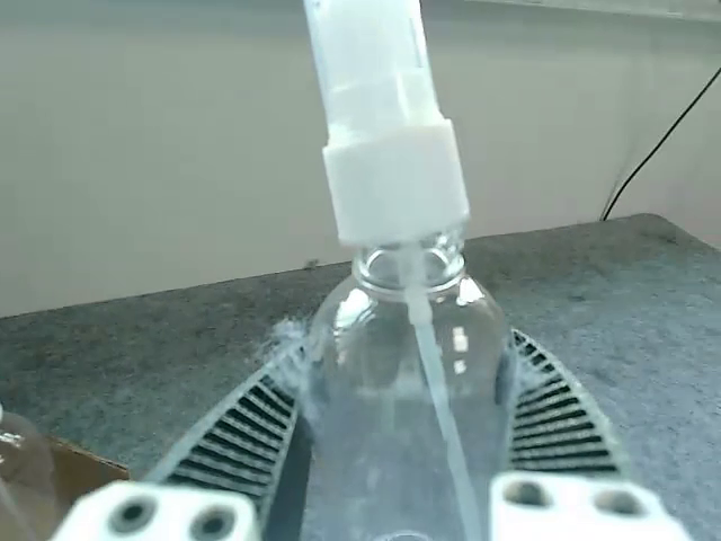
The spot at <700, 402> is how far from the camera, in inches?
14.9in
The pale plain wall @ <170, 148> is how far from the camera, in inches?
15.4in
The spot at <492, 42> is how far from the camera, in inches?
18.2in
The spot at <217, 70> is how far from the camera, in inches?
15.0in
The spot at <160, 166> is how far from the camera, in inches?
15.5in
The spot at <16, 138> is how far from the camera, in inches?
13.7in
